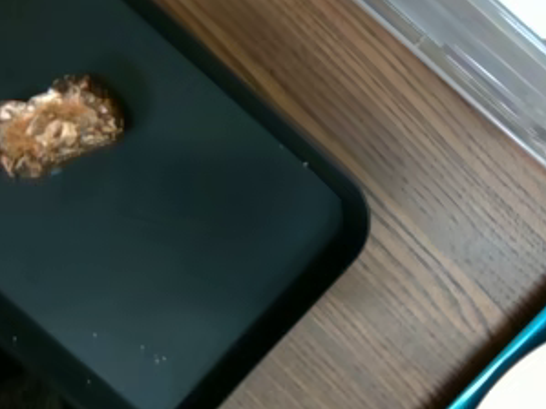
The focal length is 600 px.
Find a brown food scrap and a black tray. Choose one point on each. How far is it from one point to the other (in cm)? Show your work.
Brown food scrap: pixel (37, 132), depth: about 27.2 cm
Black tray: pixel (117, 276), depth: about 29.6 cm
Difference across the image: about 7.5 cm
Depth difference = 29.6 - 27.2 = 2.4 cm
Straight-line distance = sqrt(difference across the image^2 + depth difference^2) = sqrt(7.5^2 + 2.4^2) = 7.9 cm
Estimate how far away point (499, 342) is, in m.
0.306
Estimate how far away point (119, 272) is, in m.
0.296
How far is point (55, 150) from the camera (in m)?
0.275
